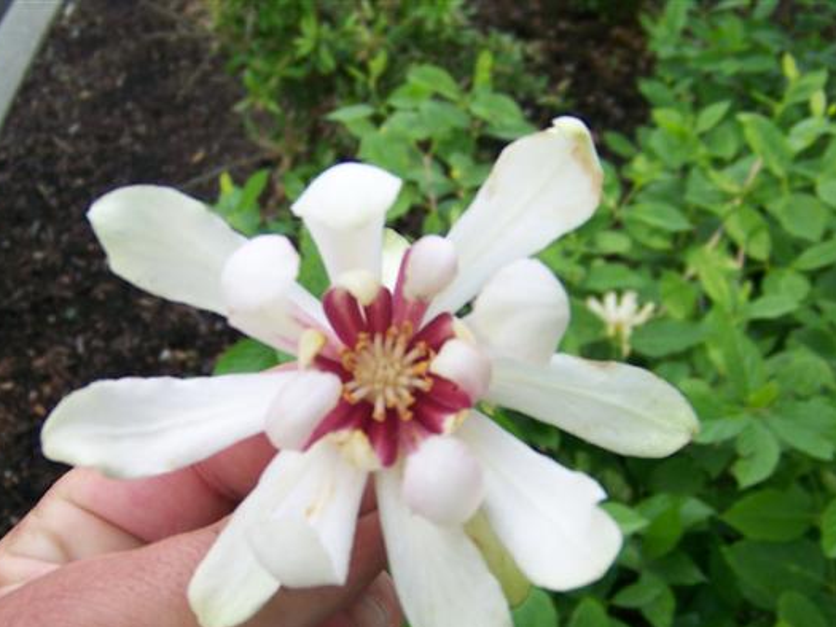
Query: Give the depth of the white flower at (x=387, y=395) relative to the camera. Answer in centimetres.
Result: 24.0 cm
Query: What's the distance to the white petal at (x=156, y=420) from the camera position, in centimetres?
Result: 23.8 cm
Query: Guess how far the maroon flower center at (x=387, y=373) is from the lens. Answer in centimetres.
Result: 24.1 cm
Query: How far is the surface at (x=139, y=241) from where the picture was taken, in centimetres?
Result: 24.1 cm
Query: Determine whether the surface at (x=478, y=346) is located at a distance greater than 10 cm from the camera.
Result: Yes
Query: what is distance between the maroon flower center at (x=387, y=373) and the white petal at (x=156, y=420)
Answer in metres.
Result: 0.036 m
